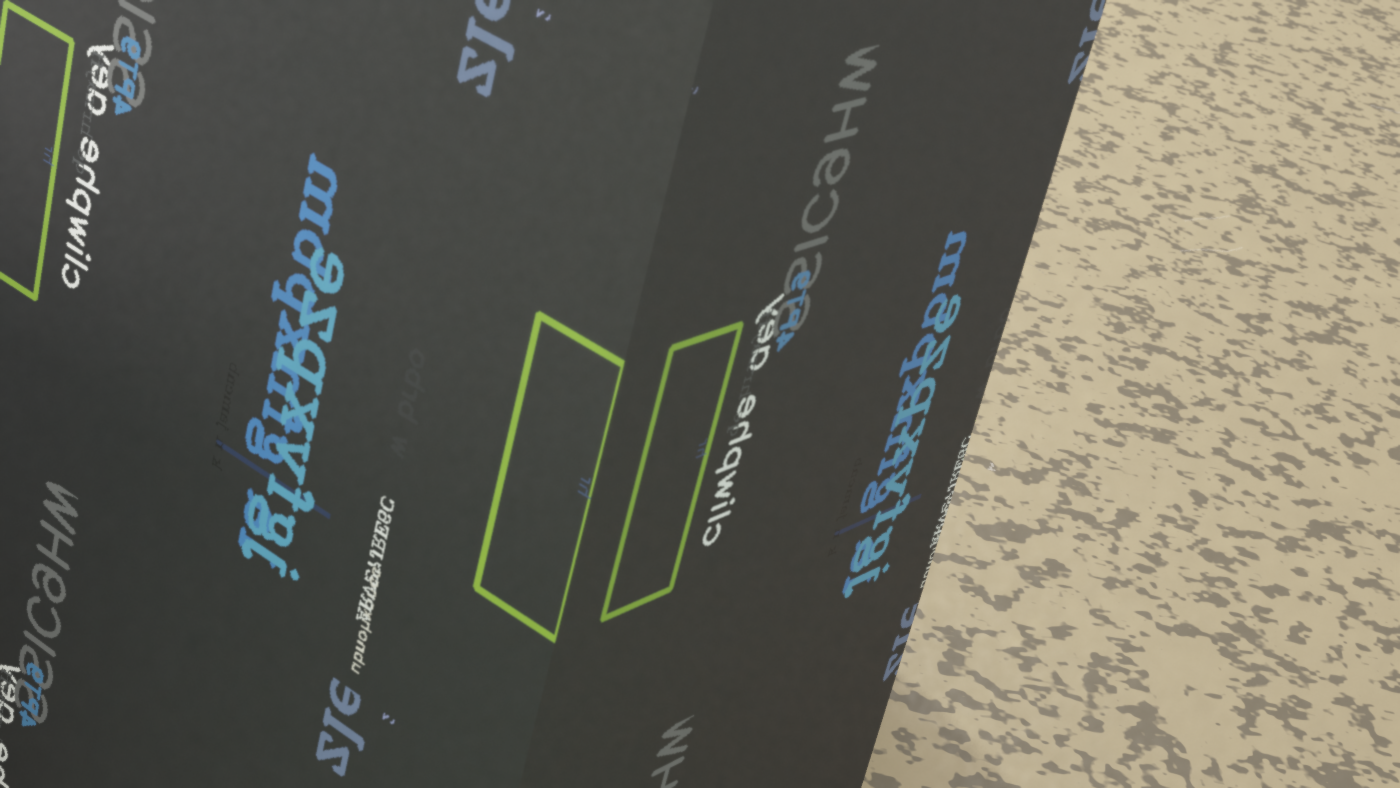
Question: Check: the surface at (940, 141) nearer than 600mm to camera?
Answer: yes

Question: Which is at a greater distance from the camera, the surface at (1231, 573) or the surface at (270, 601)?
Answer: That's the surface at (1231, 573).

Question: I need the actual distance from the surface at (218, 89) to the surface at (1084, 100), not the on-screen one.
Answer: That's roughly 492mm.

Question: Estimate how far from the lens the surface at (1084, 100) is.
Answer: Estimated at 716mm.

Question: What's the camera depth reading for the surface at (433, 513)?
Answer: It's about 241mm away.

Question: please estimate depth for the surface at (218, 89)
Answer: 246mm from the camera.

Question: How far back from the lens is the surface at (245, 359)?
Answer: I'd estimate 252mm.

